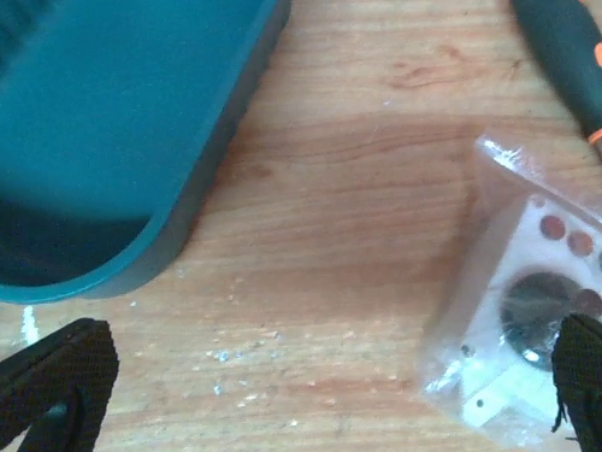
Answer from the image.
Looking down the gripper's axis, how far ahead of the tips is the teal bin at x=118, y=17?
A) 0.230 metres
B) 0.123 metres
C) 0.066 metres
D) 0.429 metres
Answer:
A)
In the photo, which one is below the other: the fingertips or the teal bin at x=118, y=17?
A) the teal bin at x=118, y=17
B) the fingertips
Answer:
B)
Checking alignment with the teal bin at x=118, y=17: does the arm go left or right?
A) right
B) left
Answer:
B)
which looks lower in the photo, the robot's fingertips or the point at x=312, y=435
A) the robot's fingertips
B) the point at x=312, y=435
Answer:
B)
